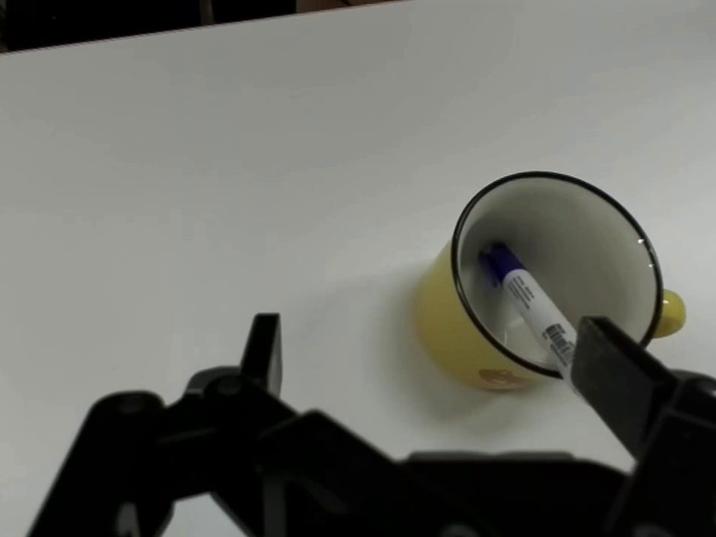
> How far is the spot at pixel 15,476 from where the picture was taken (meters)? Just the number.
0.260
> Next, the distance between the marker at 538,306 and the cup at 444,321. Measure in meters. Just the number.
0.043
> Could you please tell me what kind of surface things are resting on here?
They are resting on a plain, white, table-like surface.
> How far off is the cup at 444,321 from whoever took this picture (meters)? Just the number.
0.266
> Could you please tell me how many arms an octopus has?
An octopus has eight arms.
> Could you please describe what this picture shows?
A yellow mug with a dark rim holds a white marker with a purple-blue cap, with black gripper fingers in the foreground and a plain white surface beneath.
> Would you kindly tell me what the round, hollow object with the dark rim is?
It is a yellow mug with a pale interior.
